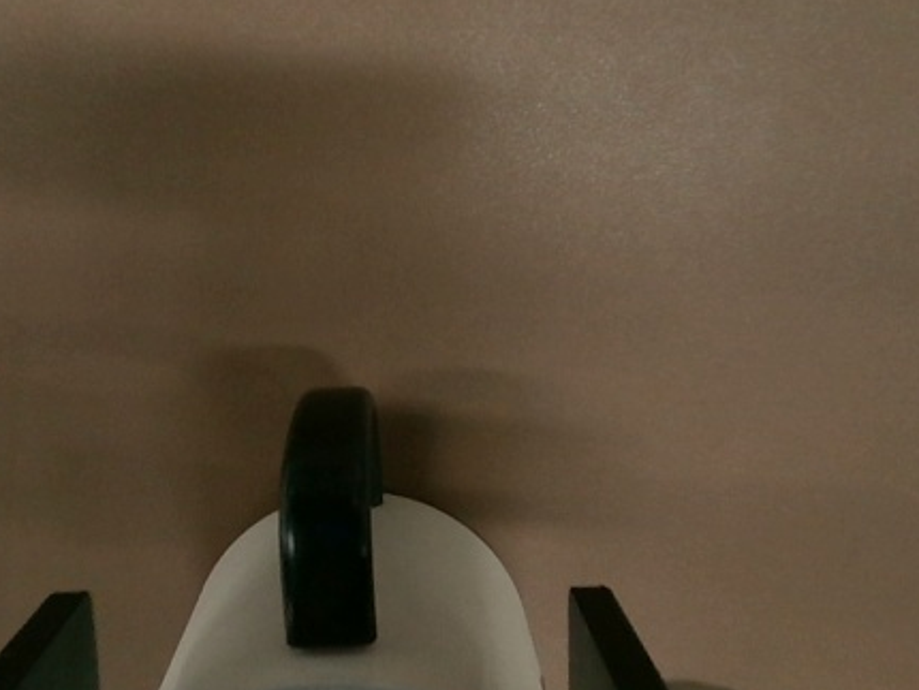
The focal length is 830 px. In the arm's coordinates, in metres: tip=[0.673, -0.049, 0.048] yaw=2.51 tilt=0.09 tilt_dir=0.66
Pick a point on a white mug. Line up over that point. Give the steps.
White mug: at (340, 663)
Spot straight below the gripper: (332, 603)
Gap right in the image ≈ 0.003 m
Gap up in the image ≈ 0.003 m
Image right, in the arm's axes = (cos(yaw), sin(yaw)) = (cos(2.51), sin(2.51)) = (-0.807, 0.590)
Image up, in the arm's axes = (-sin(yaw), cos(yaw)) = (-0.590, -0.807)
Move = gap right * image right + gap up * image up = 0.003 * (-0.807, 0.590) + 0.003 * (-0.590, -0.807) = (-0.004, -0.001) m
Target = tip + move = (0.673, -0.049) + (-0.004, -0.001) = (0.669, -0.050) m
Length of the move = sqrt((-0.004)^2 + (-0.001)^2) = 0.004 m
Lined up before moving (within 0.02 m)? 0.004 < 0.02, so yes
